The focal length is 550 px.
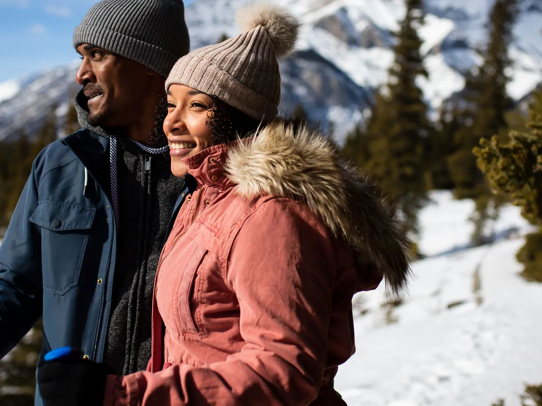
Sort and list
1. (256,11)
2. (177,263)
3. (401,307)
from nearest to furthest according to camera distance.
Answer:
(177,263) → (256,11) → (401,307)

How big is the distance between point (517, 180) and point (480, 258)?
49.2 feet

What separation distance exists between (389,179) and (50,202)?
21486 mm

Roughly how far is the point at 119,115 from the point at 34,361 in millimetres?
13992

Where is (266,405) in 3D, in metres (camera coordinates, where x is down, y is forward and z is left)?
(0.51, 1.41, 0.01)

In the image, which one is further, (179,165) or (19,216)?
(19,216)

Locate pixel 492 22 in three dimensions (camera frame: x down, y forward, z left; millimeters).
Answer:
(-11264, 35407, -13667)

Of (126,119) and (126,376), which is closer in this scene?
(126,376)

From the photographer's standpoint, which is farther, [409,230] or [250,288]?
[409,230]

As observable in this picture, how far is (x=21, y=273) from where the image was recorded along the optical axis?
8.17 ft

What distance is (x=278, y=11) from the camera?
2217 mm

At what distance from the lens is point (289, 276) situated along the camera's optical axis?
4.87 ft

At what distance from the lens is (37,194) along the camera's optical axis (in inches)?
99.9

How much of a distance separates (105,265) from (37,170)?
0.63 m

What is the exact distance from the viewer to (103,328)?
7.78 feet

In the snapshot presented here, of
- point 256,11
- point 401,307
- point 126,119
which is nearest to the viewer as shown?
point 256,11

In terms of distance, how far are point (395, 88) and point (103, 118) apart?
23.2 m

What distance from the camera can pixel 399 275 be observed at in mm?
1877

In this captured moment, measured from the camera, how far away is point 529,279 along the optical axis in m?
13.5

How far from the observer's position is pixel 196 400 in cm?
139

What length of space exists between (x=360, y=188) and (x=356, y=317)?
13944mm

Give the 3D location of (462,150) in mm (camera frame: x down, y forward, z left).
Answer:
(-3029, 32802, -10904)

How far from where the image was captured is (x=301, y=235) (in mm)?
1565
